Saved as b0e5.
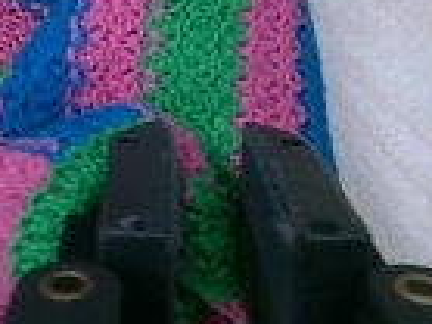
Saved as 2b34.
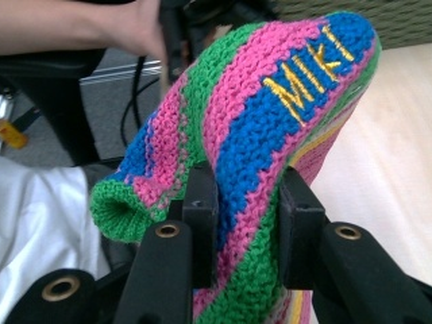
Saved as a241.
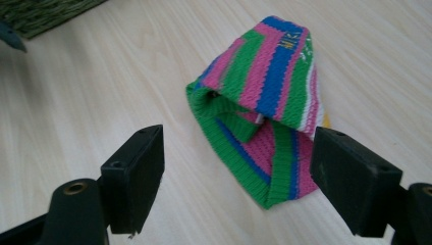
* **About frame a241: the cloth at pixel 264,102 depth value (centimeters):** 16
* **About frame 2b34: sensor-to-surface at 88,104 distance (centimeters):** 121
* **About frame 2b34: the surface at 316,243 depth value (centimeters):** 8
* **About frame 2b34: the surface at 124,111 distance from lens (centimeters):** 118
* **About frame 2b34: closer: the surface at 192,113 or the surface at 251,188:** surface at 251,188
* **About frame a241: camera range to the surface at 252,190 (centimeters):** 20
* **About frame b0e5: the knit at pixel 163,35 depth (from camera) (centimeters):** 11
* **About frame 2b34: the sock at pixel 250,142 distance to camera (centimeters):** 9
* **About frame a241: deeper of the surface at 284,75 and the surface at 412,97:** surface at 412,97
